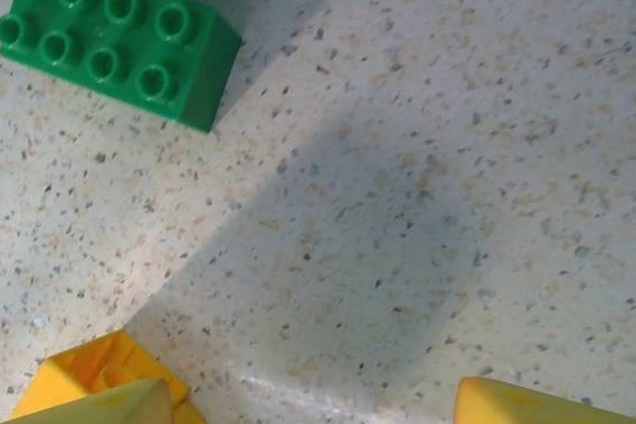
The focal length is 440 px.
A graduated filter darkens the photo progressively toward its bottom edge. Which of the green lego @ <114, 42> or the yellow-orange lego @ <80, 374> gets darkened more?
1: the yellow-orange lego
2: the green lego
1

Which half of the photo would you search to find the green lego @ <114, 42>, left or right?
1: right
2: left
2

